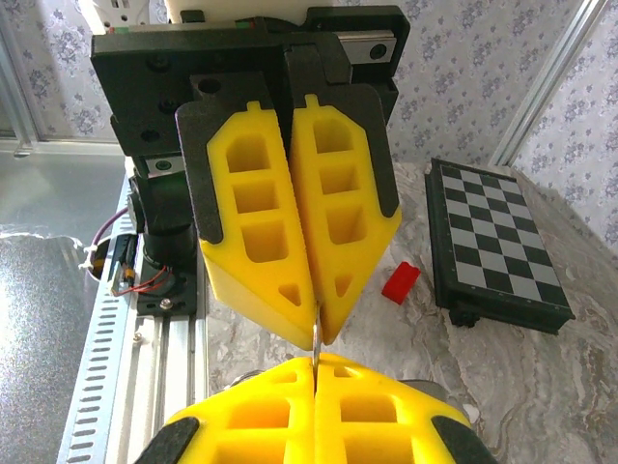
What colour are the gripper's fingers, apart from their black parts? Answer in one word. Yellow
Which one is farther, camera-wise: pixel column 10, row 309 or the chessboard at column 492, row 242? chessboard at column 492, row 242
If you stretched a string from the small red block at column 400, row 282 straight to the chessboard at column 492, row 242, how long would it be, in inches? 7.4
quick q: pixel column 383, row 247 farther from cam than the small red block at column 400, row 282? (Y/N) N
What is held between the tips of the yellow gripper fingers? A thin metallic object
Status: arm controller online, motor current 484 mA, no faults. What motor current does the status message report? The reported motor current is 484 mA.
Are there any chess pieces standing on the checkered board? No
